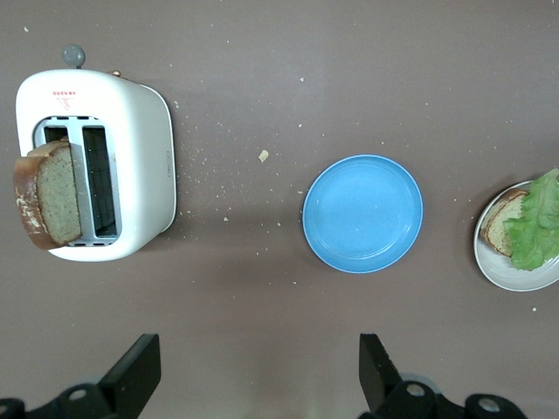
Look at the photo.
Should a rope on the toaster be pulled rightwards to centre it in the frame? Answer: Yes
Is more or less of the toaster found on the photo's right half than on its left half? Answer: Less
